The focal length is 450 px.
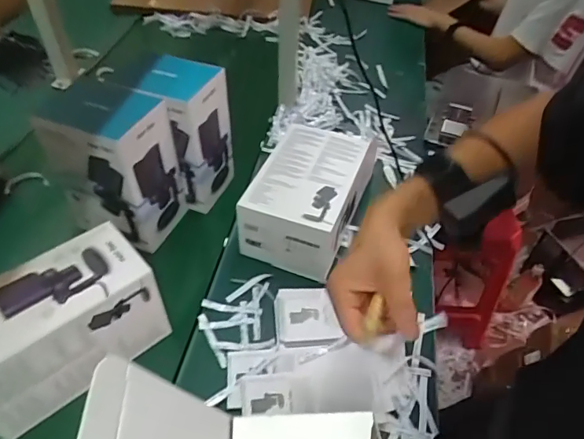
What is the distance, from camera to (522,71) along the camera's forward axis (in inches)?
45.32

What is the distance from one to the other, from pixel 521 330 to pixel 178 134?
1364 millimetres

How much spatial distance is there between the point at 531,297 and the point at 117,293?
56.81 inches

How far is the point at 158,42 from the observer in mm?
1305

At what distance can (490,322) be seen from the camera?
151.0cm

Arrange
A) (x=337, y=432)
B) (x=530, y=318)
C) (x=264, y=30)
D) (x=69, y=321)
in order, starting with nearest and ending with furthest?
(x=337, y=432), (x=69, y=321), (x=264, y=30), (x=530, y=318)

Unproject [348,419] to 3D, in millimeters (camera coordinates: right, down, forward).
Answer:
(45, 159, 357)

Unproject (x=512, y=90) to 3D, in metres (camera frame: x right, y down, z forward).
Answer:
(0.538, -0.313, 1.102)

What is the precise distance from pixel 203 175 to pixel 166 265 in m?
0.200

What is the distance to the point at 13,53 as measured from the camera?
1.059 metres

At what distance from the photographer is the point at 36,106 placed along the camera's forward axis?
109.7 centimetres

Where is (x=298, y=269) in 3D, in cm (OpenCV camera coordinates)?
(1.0, 8.0, 72.6)

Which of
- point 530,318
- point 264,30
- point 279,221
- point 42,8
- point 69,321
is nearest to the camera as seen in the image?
point 69,321

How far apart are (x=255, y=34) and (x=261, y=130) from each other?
341mm

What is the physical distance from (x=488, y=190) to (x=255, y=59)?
3.388 ft

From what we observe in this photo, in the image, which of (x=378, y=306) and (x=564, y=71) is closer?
(x=378, y=306)

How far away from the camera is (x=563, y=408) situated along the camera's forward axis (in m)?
0.341

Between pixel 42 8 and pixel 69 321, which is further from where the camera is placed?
pixel 42 8

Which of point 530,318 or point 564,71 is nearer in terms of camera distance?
point 564,71

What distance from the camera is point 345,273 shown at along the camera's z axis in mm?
399

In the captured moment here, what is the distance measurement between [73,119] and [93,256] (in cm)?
70.0

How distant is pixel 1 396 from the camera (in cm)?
49.5

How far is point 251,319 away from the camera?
67.6 cm
